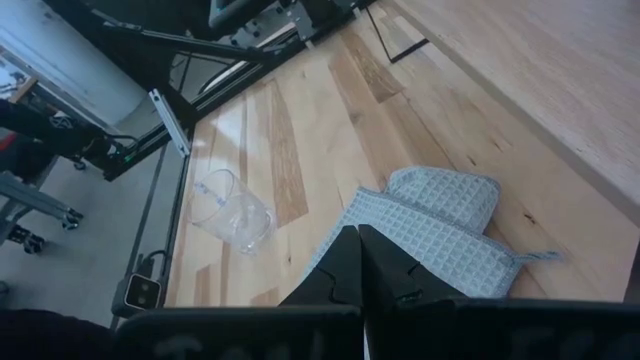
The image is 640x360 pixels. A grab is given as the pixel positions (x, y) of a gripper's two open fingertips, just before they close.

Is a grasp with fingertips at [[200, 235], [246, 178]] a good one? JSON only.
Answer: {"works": true}

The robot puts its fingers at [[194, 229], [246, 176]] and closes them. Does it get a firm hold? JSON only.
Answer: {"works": true}

